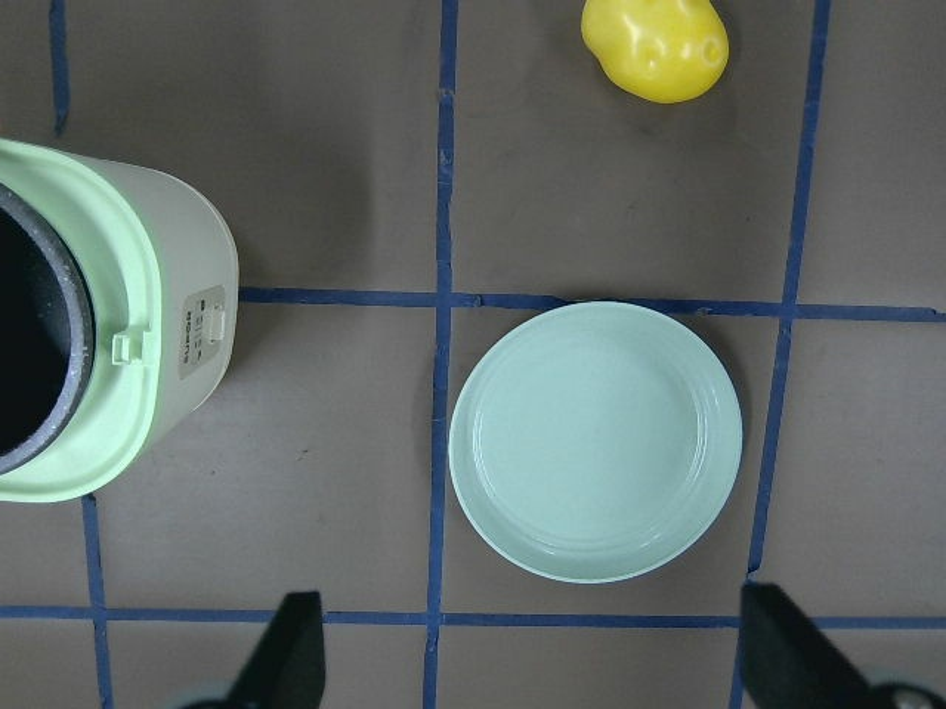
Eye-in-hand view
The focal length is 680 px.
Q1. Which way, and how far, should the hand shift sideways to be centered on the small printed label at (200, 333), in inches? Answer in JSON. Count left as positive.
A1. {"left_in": 6.2}

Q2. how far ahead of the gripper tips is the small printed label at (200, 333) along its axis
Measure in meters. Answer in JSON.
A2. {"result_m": 0.206}

